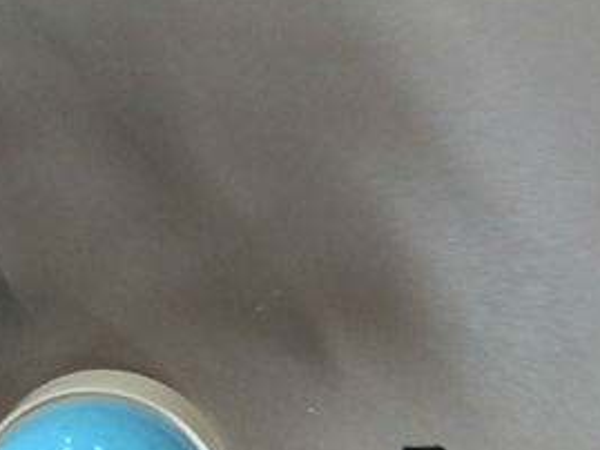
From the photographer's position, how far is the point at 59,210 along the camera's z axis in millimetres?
203

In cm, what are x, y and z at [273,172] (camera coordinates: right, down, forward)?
(-0.7, -1.2, 20.2)

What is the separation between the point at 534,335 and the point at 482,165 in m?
0.041

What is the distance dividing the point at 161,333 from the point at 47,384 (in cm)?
3.1

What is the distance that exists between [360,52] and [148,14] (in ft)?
0.165

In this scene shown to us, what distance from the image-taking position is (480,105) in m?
0.201

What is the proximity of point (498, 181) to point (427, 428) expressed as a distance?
6.0 centimetres

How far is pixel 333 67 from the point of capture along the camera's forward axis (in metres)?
0.199

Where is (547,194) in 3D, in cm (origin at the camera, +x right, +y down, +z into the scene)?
(5.6, -0.7, 20.4)

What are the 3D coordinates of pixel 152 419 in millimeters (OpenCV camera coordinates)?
(-33, 43, 194)

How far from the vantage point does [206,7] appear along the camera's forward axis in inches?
7.76

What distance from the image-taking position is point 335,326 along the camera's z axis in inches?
8.16

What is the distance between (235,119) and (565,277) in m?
0.084

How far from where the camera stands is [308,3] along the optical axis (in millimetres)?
197

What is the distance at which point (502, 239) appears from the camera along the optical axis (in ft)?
0.672

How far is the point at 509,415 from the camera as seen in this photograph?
0.690 ft

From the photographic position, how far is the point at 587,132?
0.663ft

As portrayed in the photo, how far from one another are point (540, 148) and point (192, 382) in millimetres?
98
